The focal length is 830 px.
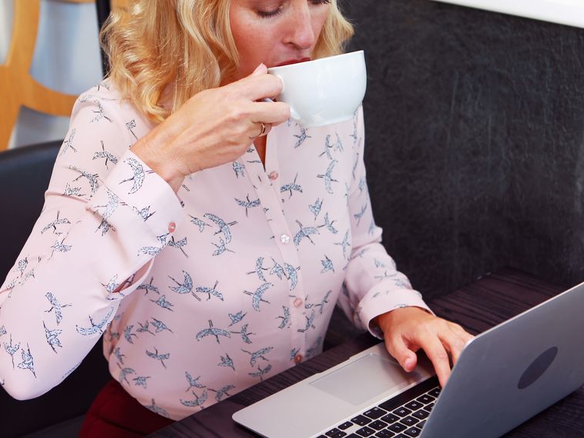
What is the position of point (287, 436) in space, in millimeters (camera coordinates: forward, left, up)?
(832, 5, -217)

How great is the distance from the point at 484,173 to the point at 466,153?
0.05m

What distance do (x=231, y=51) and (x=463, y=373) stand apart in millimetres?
497

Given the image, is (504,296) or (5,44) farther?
(5,44)

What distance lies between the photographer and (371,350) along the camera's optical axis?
1.02 meters

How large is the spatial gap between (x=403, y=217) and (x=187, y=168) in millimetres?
814

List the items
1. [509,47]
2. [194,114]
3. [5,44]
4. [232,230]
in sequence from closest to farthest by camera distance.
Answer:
[194,114] < [232,230] < [509,47] < [5,44]

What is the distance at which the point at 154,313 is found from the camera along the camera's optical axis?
1059 mm

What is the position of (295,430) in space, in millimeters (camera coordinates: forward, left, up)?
(840, -3, -214)

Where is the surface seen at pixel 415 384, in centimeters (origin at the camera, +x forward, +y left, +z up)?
(94, -14, -19)

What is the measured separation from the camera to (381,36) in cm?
152

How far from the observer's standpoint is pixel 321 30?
116 cm

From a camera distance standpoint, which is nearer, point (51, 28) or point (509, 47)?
point (509, 47)

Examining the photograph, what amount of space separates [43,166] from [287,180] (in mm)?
374

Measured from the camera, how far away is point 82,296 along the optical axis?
850mm

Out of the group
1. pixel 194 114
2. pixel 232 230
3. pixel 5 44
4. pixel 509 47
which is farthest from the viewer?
pixel 5 44

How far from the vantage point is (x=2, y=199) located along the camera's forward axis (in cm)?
118

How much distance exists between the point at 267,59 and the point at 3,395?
0.65 m

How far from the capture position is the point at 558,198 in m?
1.30

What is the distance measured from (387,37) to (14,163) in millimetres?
700

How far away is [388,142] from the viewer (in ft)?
5.18

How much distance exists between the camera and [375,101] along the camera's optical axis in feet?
5.19
